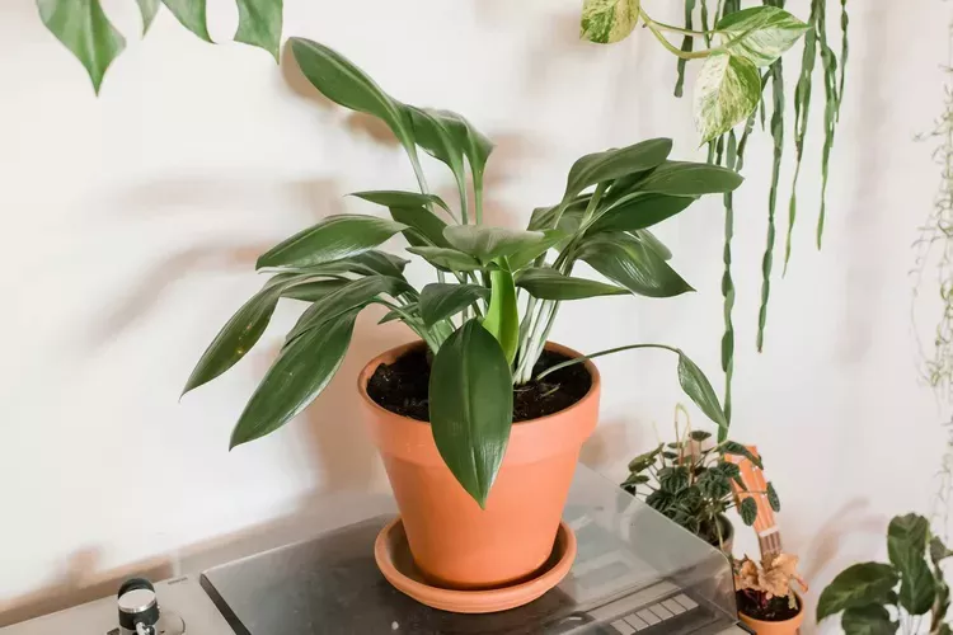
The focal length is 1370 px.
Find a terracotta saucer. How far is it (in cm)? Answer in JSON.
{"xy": [468, 601], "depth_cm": 110.4}
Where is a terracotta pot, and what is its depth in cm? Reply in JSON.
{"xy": [510, 501], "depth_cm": 108.2}
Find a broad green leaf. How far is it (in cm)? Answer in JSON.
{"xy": [472, 407], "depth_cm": 94.0}
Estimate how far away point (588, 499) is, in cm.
131.7
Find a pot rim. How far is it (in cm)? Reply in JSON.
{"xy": [418, 342], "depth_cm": 120.1}
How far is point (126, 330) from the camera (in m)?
1.168
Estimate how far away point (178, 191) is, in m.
1.161
